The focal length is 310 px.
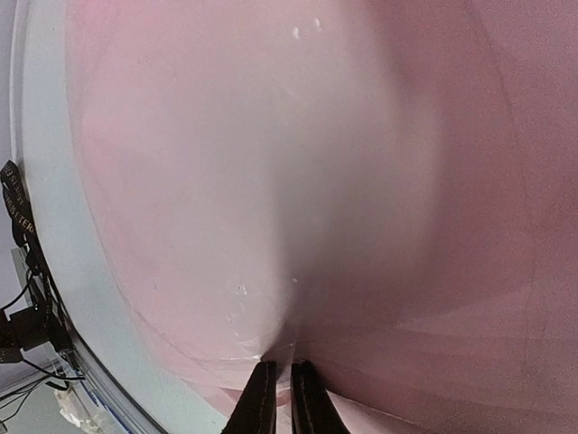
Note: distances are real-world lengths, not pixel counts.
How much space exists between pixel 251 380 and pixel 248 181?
0.183ft

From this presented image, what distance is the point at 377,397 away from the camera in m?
0.078

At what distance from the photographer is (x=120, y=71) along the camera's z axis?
0.116 m

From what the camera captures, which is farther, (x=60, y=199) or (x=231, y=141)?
(x=60, y=199)

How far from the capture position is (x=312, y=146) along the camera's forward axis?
0.070 metres

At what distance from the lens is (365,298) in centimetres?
7.2

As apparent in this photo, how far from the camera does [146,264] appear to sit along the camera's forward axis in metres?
0.135

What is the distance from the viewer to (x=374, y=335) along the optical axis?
73 mm

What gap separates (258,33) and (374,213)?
0.175ft

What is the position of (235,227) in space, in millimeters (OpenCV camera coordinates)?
(-14, 3, 91)

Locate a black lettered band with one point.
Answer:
(16,212)

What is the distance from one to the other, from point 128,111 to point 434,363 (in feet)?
0.460

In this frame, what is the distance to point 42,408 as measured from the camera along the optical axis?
0.547m

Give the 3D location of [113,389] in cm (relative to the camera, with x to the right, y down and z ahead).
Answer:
(-18.0, 18.3, 26.4)

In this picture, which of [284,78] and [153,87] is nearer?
[284,78]

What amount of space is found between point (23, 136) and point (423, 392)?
1.517ft

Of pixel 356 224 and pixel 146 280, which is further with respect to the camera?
pixel 146 280

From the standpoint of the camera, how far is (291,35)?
0.214 ft
